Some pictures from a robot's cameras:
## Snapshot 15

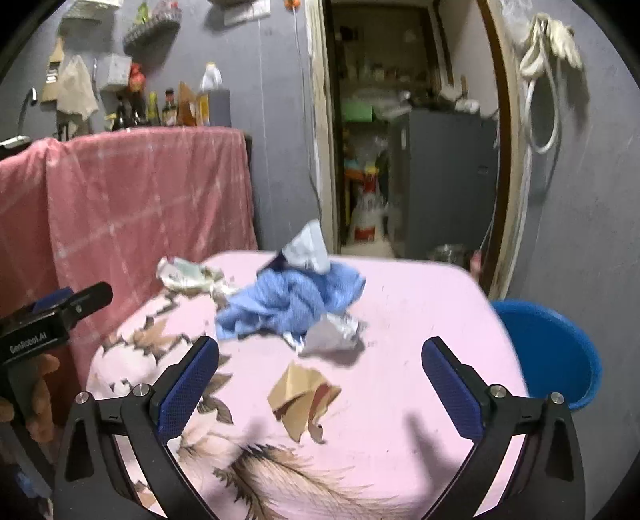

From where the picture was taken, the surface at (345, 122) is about 162.9 centimetres away.
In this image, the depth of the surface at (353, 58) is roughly 145.0 centimetres.
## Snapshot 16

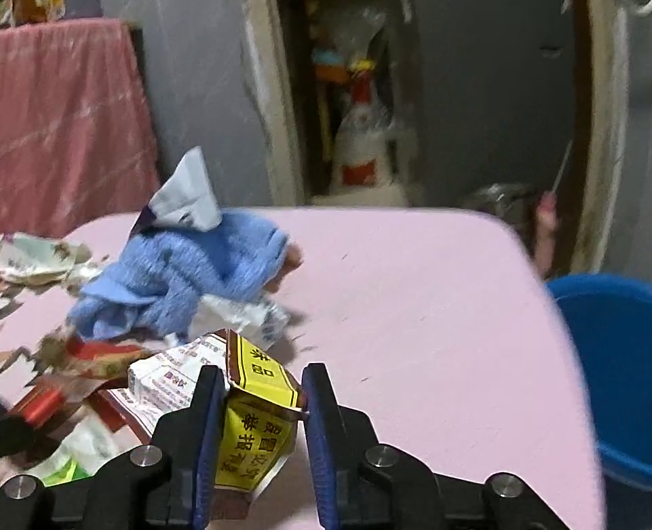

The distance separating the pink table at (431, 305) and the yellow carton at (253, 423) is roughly 16.6 centimetres.
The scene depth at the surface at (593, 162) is 77.6 centimetres.
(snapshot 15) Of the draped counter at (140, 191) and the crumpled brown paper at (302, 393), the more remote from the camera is the draped counter.
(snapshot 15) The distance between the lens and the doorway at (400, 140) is 109.1 centimetres.
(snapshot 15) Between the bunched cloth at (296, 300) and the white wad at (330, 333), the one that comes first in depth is the white wad.
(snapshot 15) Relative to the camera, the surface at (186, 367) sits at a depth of 7.7 centimetres.
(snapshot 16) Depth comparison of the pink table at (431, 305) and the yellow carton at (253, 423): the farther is the pink table.
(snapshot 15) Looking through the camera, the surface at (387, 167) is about 150.8 centimetres away.
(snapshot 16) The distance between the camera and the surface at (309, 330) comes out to 24.3 centimetres.
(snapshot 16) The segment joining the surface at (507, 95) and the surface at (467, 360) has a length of 108.0 centimetres.
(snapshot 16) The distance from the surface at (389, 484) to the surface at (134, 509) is 4.7 centimetres.
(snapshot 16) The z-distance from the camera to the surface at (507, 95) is 103.9 centimetres.
